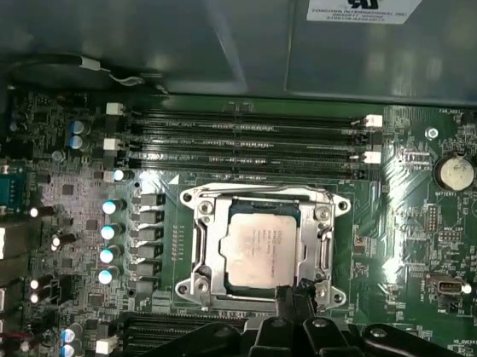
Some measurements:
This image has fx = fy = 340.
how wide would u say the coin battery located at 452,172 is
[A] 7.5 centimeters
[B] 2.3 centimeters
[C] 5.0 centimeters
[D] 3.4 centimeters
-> B
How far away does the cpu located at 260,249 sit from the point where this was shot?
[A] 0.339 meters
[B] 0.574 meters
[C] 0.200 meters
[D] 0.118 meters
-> C
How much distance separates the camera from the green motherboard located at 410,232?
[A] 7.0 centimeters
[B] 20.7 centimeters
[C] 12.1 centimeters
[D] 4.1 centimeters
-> B
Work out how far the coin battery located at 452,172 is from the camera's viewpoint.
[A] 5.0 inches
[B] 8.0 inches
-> B
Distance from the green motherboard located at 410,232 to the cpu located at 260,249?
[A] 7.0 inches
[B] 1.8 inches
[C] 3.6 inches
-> C
